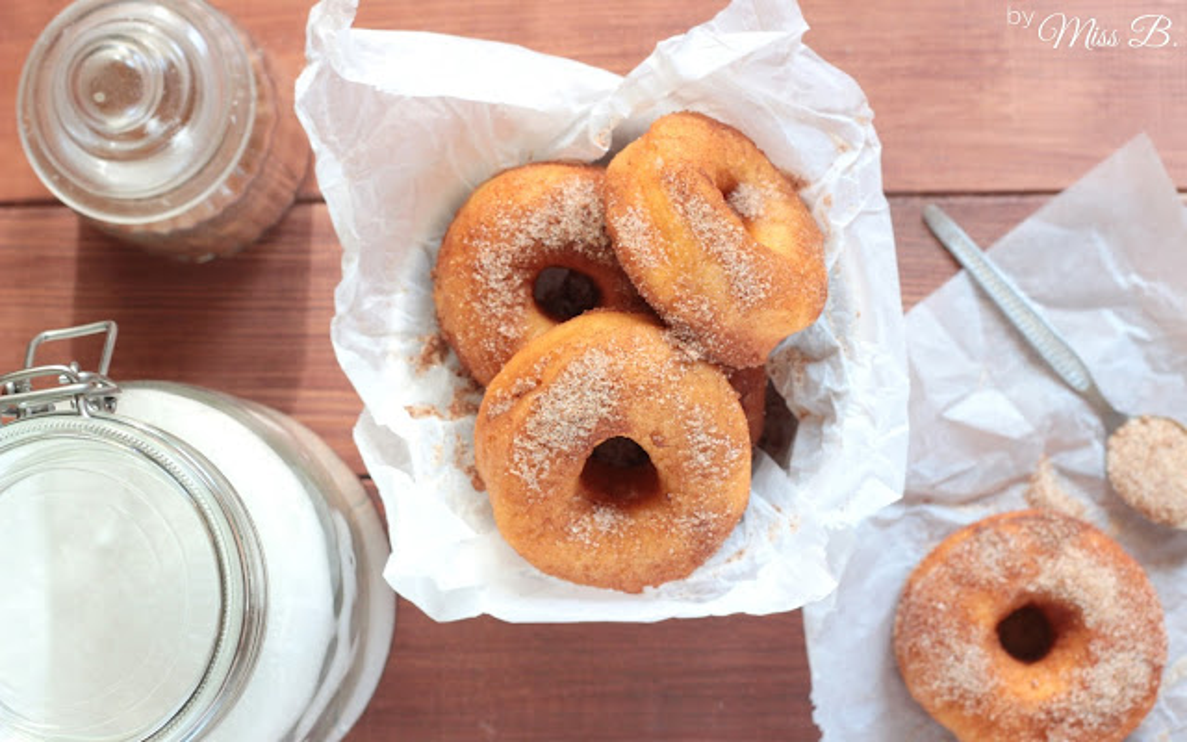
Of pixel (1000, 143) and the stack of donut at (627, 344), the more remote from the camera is pixel (1000, 143).
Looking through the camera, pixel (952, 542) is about 0.540 metres away.
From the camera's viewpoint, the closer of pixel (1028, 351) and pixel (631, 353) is pixel (631, 353).
